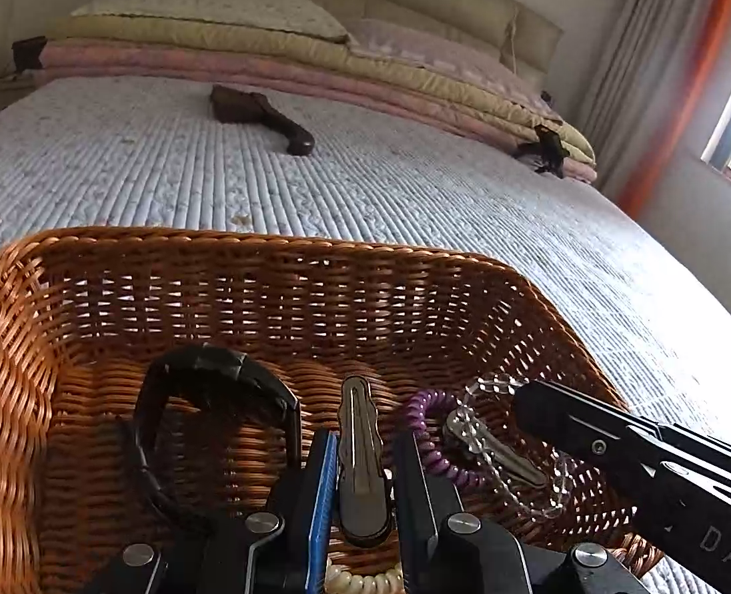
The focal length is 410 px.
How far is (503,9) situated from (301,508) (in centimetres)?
196.0

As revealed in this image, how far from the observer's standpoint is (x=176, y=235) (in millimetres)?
172

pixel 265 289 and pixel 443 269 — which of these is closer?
pixel 265 289

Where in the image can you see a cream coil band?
(363,580)

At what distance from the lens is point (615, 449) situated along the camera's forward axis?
0.10m

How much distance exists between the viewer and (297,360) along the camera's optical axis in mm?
206

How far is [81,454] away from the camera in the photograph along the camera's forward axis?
12.7 centimetres

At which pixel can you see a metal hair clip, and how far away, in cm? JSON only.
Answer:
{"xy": [360, 446], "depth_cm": 11.9}

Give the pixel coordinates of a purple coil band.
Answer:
(430, 446)

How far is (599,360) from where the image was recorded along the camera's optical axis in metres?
0.33

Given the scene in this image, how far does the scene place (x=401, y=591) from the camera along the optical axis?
0.399ft

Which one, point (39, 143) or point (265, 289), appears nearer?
point (265, 289)

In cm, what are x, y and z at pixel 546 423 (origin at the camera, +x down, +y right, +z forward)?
(4.1, 6.0, 12.3)

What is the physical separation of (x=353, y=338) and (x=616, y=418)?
0.463 feet

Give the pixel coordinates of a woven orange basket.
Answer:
(10, 346)

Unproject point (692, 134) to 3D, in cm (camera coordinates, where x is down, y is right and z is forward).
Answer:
(-81.3, 152.3, 137.2)

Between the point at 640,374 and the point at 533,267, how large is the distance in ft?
0.57

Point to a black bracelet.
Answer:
[210,373]

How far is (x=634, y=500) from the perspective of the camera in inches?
3.04

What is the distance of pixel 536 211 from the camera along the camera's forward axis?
667mm

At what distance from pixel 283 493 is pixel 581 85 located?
2.46 metres

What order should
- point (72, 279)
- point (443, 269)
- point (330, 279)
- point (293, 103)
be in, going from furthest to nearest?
point (293, 103) > point (443, 269) > point (330, 279) > point (72, 279)
